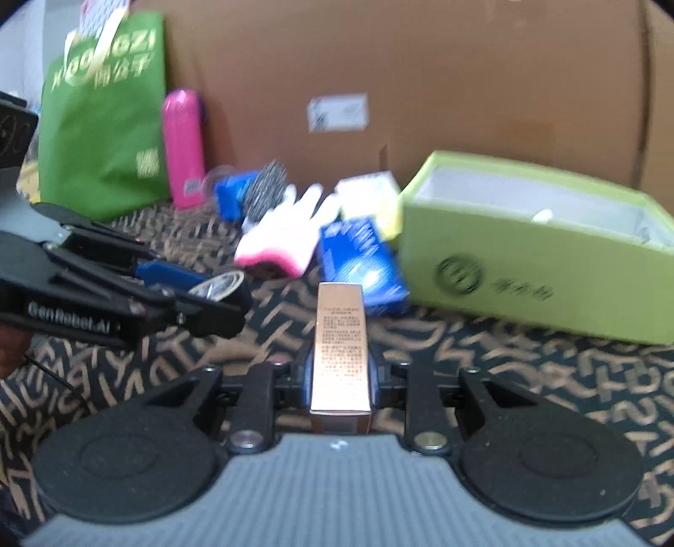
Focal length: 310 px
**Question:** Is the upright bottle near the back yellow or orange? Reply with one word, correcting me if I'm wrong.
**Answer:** Pink

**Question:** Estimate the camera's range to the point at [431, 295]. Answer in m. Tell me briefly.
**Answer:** Approximately 0.234 m.

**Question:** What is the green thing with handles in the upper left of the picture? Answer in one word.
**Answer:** Bag

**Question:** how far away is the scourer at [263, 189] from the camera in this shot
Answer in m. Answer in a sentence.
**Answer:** The camera is 0.363 m from the scourer at [263, 189].

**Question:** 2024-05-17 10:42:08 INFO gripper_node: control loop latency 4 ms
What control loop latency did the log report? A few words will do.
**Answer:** 4 ms

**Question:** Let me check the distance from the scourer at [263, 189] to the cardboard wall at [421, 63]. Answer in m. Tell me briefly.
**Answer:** 0.240 m or so.

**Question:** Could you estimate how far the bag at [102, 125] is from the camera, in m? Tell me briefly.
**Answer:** Estimated at 0.381 m.

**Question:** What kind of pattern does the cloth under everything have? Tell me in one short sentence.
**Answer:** It has beige, letter-like markings on a dark background.

